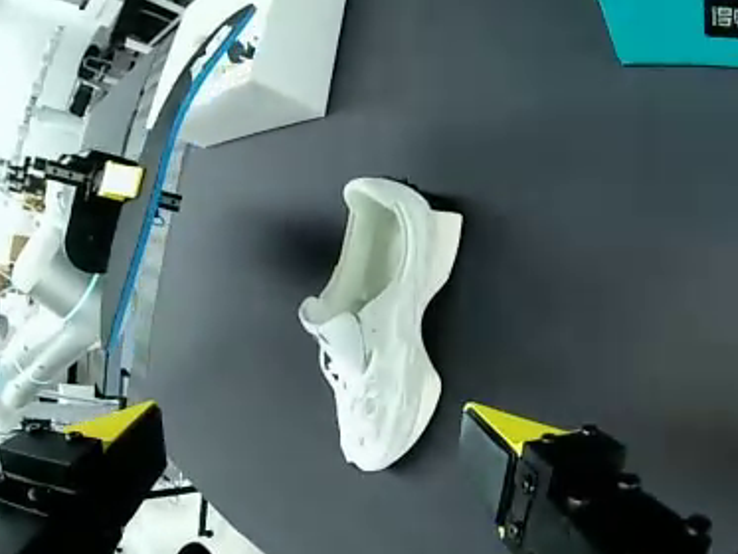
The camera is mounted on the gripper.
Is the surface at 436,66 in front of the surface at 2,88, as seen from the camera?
yes
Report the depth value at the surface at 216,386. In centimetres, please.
67.1 cm
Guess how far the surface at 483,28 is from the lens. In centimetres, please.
42.0 cm
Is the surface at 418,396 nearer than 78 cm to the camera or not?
yes
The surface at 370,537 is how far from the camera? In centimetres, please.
43.1 cm
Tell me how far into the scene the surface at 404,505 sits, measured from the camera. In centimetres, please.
41.4 cm
